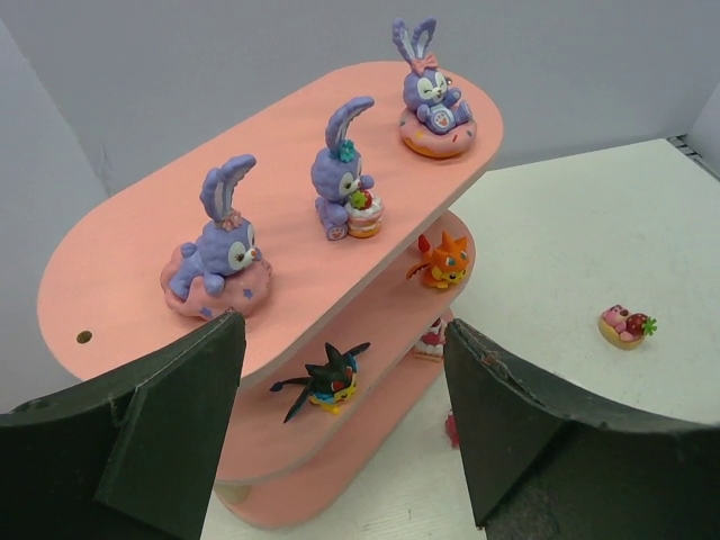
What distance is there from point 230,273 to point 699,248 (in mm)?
822

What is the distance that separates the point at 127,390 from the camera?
0.267 ft

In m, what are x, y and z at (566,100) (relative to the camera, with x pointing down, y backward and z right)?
(-0.330, -0.831, 0.395)

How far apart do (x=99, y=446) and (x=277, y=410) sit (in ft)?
1.075

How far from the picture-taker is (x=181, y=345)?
11.0 cm

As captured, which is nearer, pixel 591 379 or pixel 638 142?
pixel 591 379

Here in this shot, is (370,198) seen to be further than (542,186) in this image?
No

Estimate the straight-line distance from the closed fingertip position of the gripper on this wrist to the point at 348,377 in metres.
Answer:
0.211

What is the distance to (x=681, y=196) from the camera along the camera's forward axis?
32.45 inches

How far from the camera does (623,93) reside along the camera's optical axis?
846 millimetres

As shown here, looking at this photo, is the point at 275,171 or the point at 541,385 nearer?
the point at 541,385

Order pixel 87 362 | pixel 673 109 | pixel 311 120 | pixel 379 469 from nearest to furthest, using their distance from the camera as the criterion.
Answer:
pixel 87 362
pixel 311 120
pixel 379 469
pixel 673 109

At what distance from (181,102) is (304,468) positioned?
564mm

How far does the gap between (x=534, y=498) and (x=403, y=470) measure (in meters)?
0.502

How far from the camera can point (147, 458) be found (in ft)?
0.272

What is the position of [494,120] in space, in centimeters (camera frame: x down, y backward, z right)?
(-13.2, -37.7, 11.7)

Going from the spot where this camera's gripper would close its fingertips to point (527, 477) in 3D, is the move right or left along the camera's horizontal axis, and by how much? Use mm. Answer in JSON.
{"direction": "right", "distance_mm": 34}

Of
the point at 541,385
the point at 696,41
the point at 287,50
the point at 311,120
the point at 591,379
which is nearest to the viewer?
the point at 541,385

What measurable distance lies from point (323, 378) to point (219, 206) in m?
0.179

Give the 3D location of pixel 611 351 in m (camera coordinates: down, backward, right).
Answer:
(0.109, -0.624, 0.361)

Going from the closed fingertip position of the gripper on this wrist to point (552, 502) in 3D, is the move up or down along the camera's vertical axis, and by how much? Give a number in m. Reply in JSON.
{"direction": "down", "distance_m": 0.018}

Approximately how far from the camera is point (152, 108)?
68.1 centimetres

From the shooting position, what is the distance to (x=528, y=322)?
26.03 inches

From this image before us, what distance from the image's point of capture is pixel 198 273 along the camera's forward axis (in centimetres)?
23.9

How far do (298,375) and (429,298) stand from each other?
0.506ft

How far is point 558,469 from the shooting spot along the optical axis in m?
0.065

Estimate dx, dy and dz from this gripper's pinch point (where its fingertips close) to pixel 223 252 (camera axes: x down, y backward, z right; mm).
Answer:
(-28, -71, -62)
